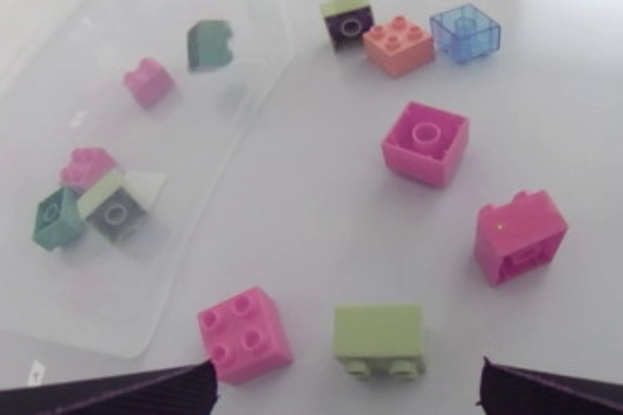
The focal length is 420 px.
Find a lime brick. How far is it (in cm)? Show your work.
Pixel: (380, 339)
Edges: (333, 341), (423, 341)
Apparent size = 423 − 333 = 90 px
Actual size ≈ 3.1 cm
Depth = focal length × actual size / apparent size = 420 × 3.1 / 90 = 14.5 cm
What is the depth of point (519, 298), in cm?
16.7
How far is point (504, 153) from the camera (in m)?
0.20
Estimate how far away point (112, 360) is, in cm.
19.8
